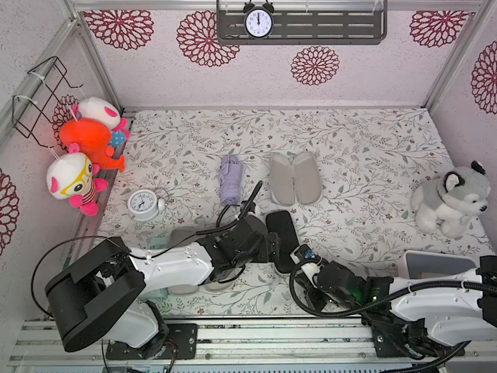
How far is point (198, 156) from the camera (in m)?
1.105
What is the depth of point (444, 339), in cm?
62.1
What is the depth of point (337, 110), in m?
1.242
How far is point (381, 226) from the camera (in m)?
0.946
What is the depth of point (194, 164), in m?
1.081
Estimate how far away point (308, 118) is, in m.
1.218
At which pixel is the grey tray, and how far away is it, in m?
(413, 262), 0.820 m
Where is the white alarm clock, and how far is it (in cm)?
(144, 205), 94.7 cm
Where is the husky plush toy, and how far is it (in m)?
(444, 205), 0.860 m
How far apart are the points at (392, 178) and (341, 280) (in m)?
0.517
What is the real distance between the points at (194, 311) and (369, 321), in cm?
41.5
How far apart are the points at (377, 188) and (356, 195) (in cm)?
7.2
